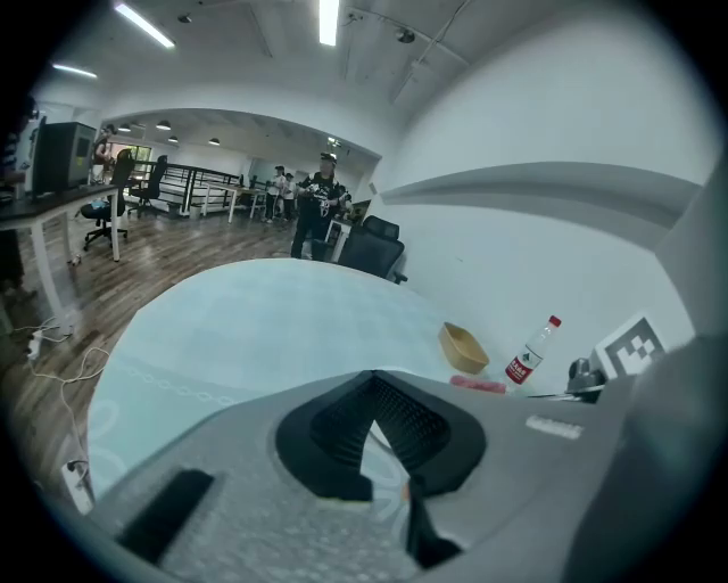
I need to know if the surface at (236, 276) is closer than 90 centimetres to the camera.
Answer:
yes
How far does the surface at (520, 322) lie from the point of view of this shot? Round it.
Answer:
52 centimetres
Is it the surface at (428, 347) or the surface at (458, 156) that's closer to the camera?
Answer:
the surface at (428, 347)
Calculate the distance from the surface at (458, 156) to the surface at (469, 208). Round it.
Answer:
34 centimetres
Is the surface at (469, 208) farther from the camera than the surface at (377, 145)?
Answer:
no
